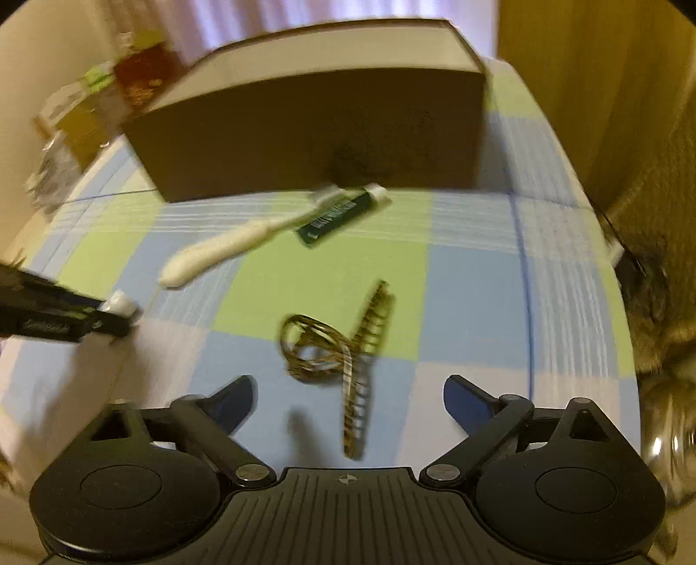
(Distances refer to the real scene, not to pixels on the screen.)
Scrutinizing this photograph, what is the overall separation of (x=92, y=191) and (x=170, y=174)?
28.3 centimetres

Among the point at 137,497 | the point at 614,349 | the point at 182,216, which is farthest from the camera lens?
the point at 182,216

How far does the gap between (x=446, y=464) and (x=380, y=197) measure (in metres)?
0.242

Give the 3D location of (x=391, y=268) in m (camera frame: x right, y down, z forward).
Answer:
(0.034, -0.024, 0.239)

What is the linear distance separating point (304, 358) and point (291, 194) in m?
0.173

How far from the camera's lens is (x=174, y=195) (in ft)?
1.060

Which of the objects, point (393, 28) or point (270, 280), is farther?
point (393, 28)

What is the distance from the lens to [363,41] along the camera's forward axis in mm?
343

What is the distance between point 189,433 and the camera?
7.1 centimetres

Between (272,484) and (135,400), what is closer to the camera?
(272,484)

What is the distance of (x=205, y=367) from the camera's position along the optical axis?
0.215 metres

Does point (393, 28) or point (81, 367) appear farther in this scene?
point (393, 28)

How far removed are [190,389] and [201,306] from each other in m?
0.070

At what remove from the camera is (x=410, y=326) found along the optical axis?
21.2 cm

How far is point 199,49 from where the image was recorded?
1.162 meters

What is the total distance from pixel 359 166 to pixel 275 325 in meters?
0.155

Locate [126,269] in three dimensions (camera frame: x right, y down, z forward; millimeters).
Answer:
(-231, -33, 286)

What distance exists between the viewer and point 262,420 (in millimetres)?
190

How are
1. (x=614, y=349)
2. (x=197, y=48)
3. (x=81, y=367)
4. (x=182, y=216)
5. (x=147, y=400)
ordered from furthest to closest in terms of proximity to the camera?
1. (x=197, y=48)
2. (x=182, y=216)
3. (x=81, y=367)
4. (x=147, y=400)
5. (x=614, y=349)

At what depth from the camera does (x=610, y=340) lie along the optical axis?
17.9 centimetres

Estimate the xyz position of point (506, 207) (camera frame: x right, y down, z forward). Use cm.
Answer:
(14.3, -8.4, 25.9)

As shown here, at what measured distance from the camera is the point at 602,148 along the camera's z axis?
555 mm

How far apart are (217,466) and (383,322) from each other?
0.544 feet
